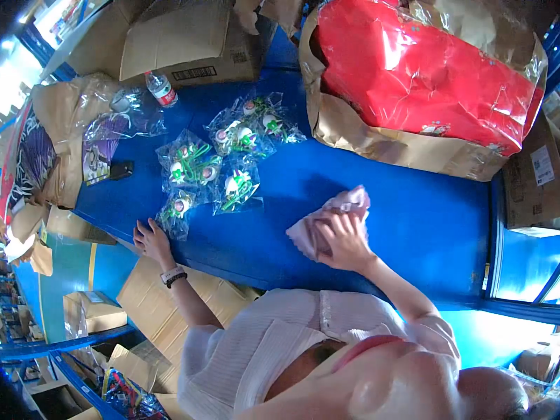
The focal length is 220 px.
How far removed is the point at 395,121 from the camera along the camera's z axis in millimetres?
299

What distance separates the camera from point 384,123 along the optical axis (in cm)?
30.7

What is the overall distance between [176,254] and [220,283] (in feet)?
1.066

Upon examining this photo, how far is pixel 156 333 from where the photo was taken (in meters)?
0.692

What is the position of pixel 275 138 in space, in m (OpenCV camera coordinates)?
(-0.011, -0.169, 0.492)

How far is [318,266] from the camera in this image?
0.423m

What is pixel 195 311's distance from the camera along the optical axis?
384 millimetres

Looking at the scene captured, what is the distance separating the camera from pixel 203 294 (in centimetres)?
66.3

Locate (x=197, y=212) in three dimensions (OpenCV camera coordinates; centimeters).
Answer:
(-19.0, 0.6, 47.2)

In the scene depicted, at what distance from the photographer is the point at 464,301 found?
37.4 cm

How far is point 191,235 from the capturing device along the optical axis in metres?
0.470

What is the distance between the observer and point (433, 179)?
1.446ft

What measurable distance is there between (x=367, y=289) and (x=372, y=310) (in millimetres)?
138

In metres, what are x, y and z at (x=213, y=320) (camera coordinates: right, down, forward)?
(-0.142, 0.229, 0.392)
